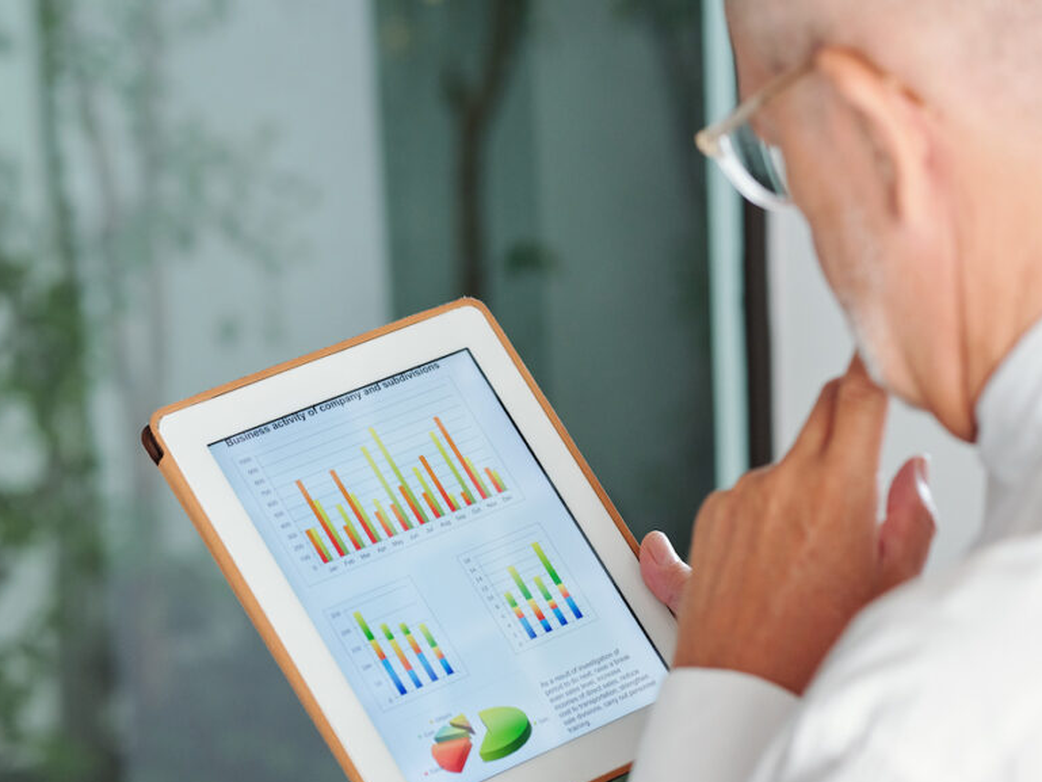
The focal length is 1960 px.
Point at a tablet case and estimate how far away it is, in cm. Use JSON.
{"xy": [274, 640], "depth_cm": 85.1}
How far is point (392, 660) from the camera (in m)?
0.863
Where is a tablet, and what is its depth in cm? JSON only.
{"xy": [427, 575], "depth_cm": 88.5}
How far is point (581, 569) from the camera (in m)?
0.907
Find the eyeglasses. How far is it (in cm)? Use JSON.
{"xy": [751, 149], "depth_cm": 76.7}
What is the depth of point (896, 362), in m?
0.735
